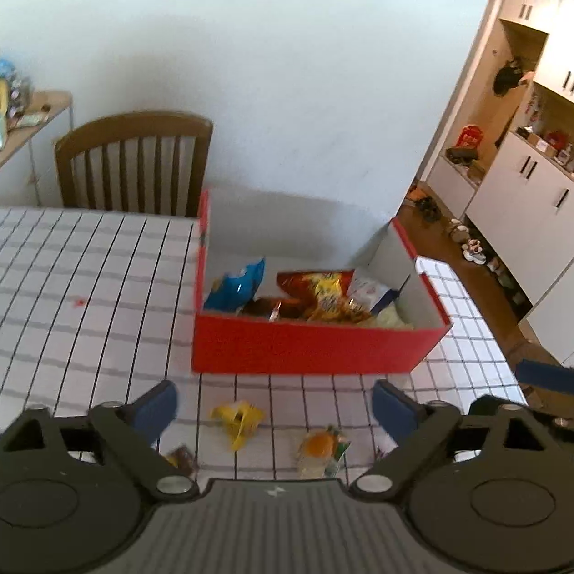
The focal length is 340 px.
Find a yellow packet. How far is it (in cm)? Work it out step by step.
Position in the image: (239, 419)
Opposite edges: (223, 431), (260, 409)
Size in pixels = √((260 − 223)² + (431 − 409)²) = 43 px
True size ≈ 4.1 cm
Distance from the camera = focal length × true size / size in pixels = 340 × 4.1 / 43 = 32.4 cm
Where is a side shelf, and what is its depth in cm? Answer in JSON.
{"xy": [5, 150], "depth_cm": 55.2}
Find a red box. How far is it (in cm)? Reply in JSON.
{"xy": [309, 348], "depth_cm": 33.9}
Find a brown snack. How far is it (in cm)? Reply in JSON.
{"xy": [183, 457], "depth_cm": 27.3}
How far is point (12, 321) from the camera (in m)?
0.336
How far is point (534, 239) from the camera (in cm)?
170.9
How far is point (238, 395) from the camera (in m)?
0.358
